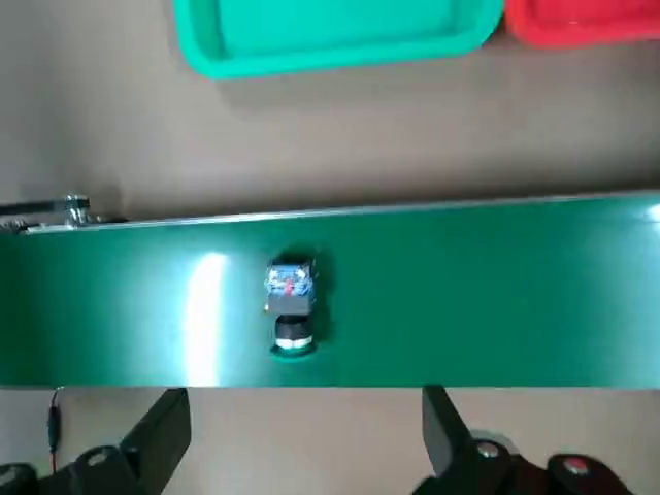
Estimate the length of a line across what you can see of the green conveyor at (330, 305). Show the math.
Actual span ≈ 14.9 cm
Edge pixels: (330, 211), (330, 385)
Span in the image = 385 - 211 = 174 px
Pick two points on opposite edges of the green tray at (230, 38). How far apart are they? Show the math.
Actual span ≈ 25.2 cm
Edge pixels: (179, 39), (485, 39)
Span in the image = 485 - 179 = 306 px
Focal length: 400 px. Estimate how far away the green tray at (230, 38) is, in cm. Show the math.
Depth = focal length × actual span / span in the image = 400 × 25.2 / 306 = 32.9 cm
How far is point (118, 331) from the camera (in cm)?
36.0
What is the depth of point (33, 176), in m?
0.42
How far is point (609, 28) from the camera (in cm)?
29.4
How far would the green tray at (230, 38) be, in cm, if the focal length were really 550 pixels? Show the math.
Depth = focal length × actual span / span in the image = 550 × 25.2 / 306 = 45.3 cm
